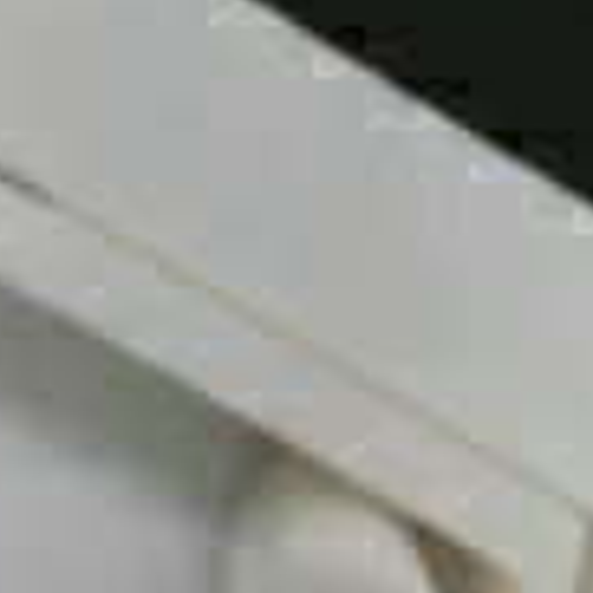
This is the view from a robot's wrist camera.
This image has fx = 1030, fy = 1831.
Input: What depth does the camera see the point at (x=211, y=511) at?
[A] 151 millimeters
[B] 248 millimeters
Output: [A] 151 millimeters
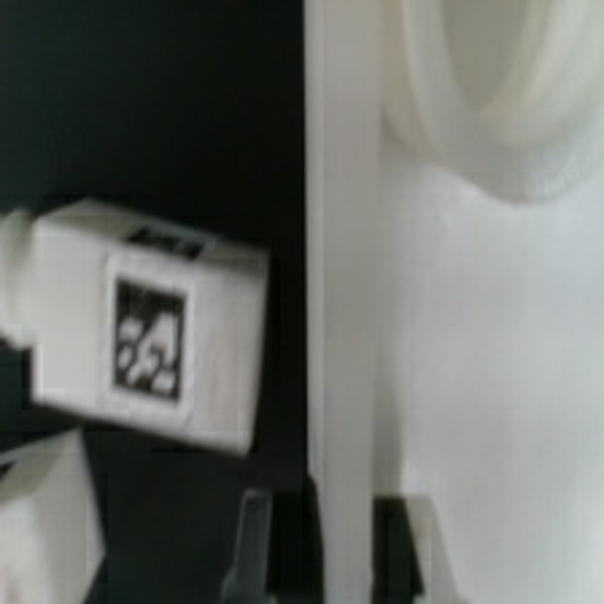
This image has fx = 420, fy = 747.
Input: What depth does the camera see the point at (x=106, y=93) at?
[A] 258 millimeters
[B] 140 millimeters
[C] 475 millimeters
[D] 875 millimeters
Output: [B] 140 millimeters
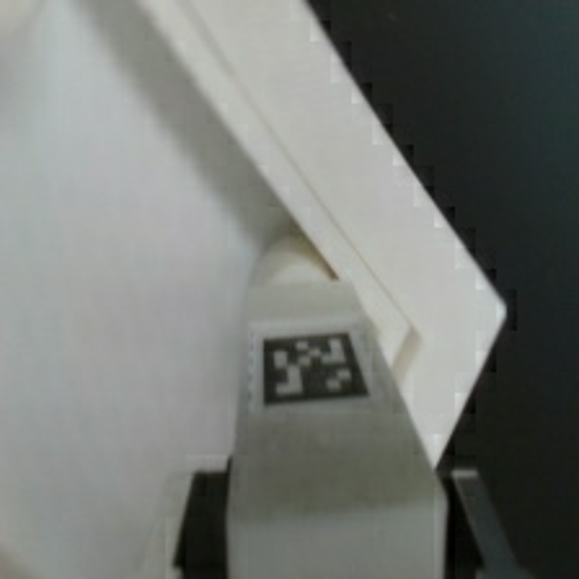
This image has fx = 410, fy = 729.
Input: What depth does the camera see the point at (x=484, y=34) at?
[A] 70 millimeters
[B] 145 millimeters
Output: [B] 145 millimeters
